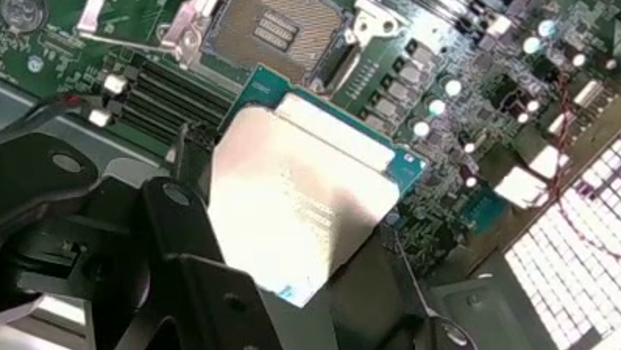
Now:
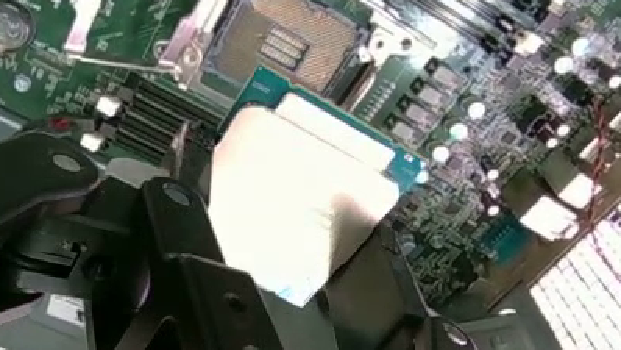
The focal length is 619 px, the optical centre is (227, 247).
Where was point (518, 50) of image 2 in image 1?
[490, 32]
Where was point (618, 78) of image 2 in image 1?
[581, 57]
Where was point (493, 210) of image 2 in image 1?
[471, 181]
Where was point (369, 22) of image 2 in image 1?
[353, 6]
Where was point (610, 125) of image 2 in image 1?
[576, 101]
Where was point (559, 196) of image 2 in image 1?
[530, 166]
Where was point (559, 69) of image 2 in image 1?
[528, 49]
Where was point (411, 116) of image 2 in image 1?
[393, 93]
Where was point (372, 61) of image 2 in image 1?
[356, 42]
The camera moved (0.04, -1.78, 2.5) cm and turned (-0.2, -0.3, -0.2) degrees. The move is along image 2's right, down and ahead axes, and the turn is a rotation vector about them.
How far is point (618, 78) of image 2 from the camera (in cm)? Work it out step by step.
Same point in image 1: (581, 57)
Lens distortion: small
Corrected for the turn = (581, 57) rotated by (0.2, 0.3, 0.2) degrees = (586, 55)
Disparity in x = 586 - 618 = -32 px
Pixels from centre = 586 - 227 = 359 px
Depth = (focal length * move right - pixels from centre * move ahead) / disparity = (619 * 0.04 - 359 * 2.5) / (-32) = (24.76 - 897.5) / (-32) = -872.74 / (-32) = 27.3 cm
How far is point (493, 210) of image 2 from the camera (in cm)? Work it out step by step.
Same point in image 1: (471, 181)
Lens distortion: small
Corrected for the turn = (471, 181) rotated by (0.2, 0.3, 0.2) degrees = (475, 180)
Disparity in y = 180 - 210 = -30 px
Pixels from centre = 180 - 247 = -67 px
Depth = (focal length * move down - pixels from centre * move ahead) / disparity = (619 * (-1.78) - (-67) * 2.5) / (-30) = (-1101.82 - (-167.5)) / (-30) = -934.32 / (-30) = 31.1 cm
